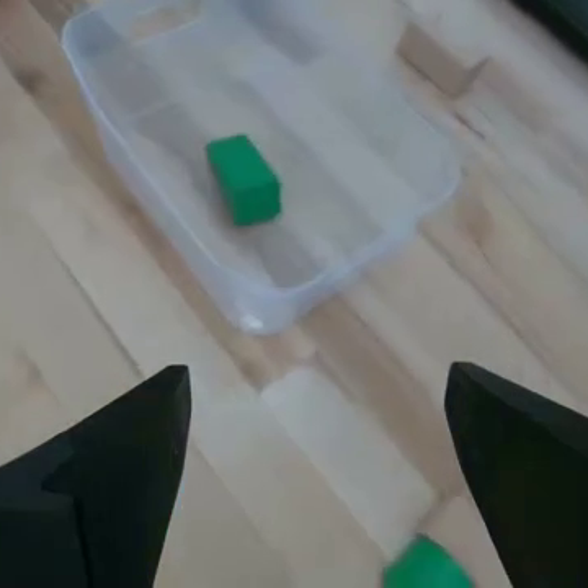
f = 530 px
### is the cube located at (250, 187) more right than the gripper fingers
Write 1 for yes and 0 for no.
0

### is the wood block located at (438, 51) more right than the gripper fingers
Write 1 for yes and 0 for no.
1

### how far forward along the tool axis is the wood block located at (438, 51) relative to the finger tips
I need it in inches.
approx. 13.6 in

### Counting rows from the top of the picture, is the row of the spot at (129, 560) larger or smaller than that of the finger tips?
larger

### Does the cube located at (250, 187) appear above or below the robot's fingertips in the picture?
above

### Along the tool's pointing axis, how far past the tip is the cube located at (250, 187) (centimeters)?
approx. 22.4 cm

